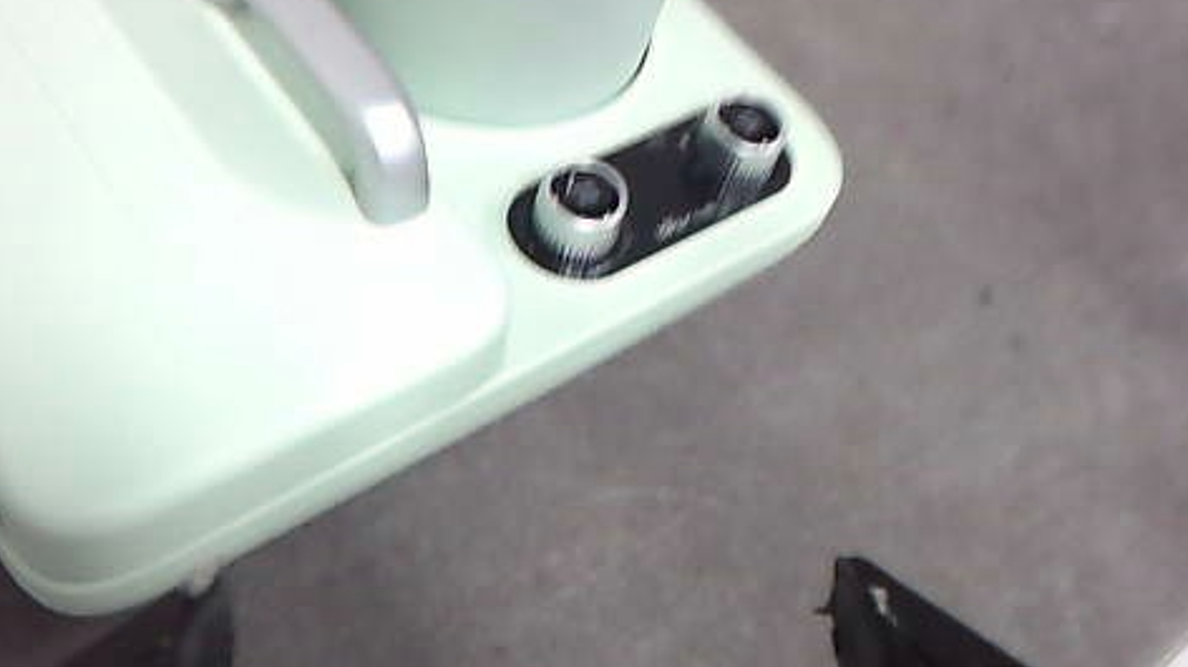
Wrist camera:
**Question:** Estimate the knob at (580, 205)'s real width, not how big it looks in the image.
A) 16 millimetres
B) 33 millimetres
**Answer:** B) 33 millimetres

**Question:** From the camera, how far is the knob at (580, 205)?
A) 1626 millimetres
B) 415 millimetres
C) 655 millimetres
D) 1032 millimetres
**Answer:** B) 415 millimetres

